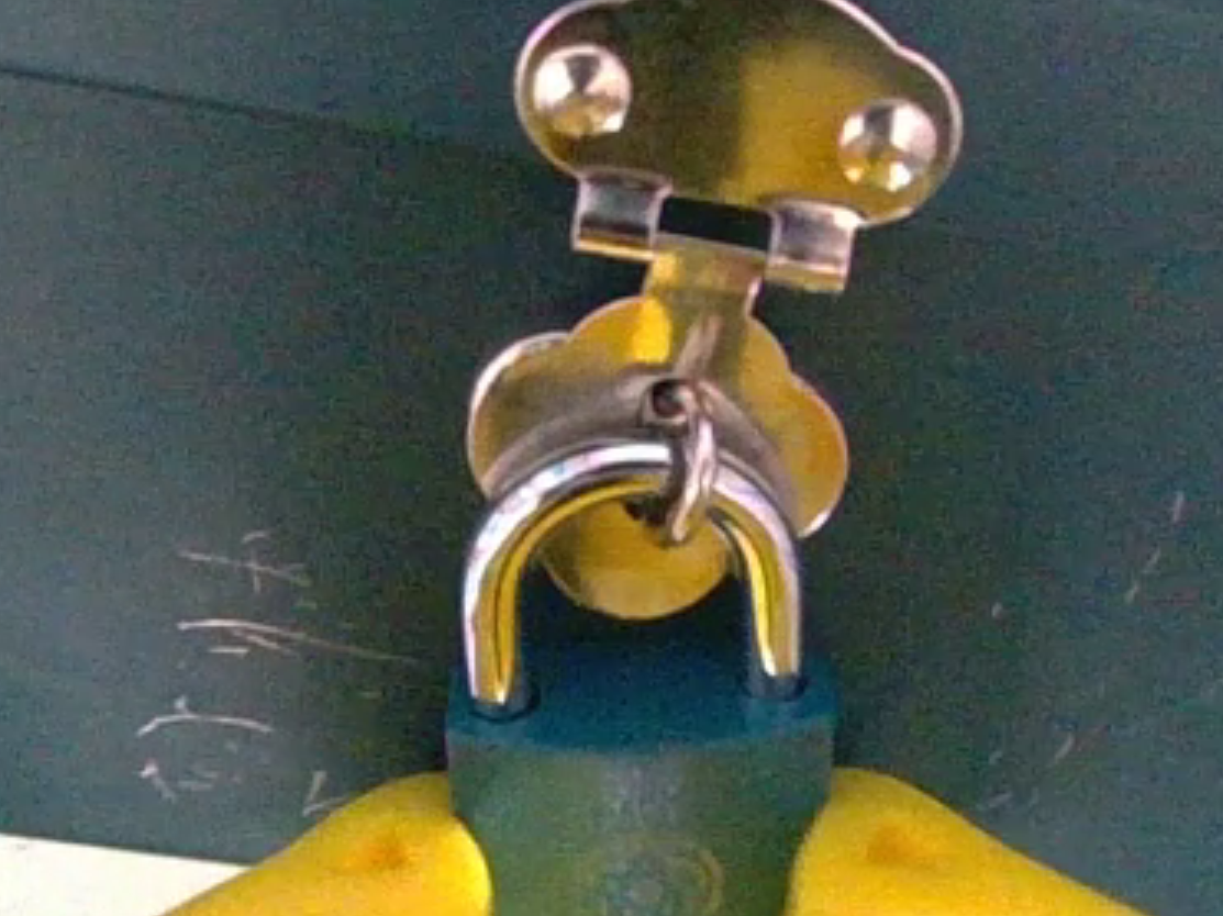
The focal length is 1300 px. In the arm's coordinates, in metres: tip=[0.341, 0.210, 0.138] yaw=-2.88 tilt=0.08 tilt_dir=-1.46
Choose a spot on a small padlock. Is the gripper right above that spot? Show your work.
Small padlock: pixel (641, 766)
Where the gripper would land: (638, 861)
Error right in the picture ~ 0.000 m
Error up in the picture ~ 0.011 m
Picture right, in the arm's axes = (cos(yaw), sin(yaw)) = (cos(-2.88), sin(-2.88)) = (-0.966, -0.259)
Picture up, in the arm's axes = (-sin(yaw), cos(yaw)) = (0.259, -0.966)
Move = error right * picture right + error up * picture up = 0.000 * (-0.966, -0.259) + 0.011 * (0.259, -0.966) = (0.003, -0.011) m
New position = tip + move = (0.341, 0.210) + (0.003, -0.011) = (0.344, 0.199) m
Length of the move = sqrt(0.003**2 + (-0.011)**2) = 0.011 m
Lined up (within 0.02 m)? 0.011 < 0.02, so yes
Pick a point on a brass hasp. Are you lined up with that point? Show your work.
Brass hasp: pixel (730, 123)
Where the gripper would land: (638, 861)
Error right in the picture ~ 0.007 m
Error up in the picture ~ 0.052 m
Picture right, in the arm's axes = (cos(yaw), sin(yaw)) = (cos(-2.88), sin(-2.88)) = (-0.966, -0.259)
Picture up, in the arm's axes = (-sin(yaw), cos(yaw)) = (0.259, -0.966)
Move = error right * picture right + error up * picture up = 0.007 * (-0.966, -0.259) + 0.052 * (0.259, -0.966) = (0.007, -0.052) m
New position = tip + move = (0.341, 0.210) + (0.007, -0.052) = (0.348, 0.158) m
Length of the move = sqrt(0.007**2 + (-0.052)**2) = 0.052 m
Lined up (within 0.02 m)? 0.052 >= 0.02, so no
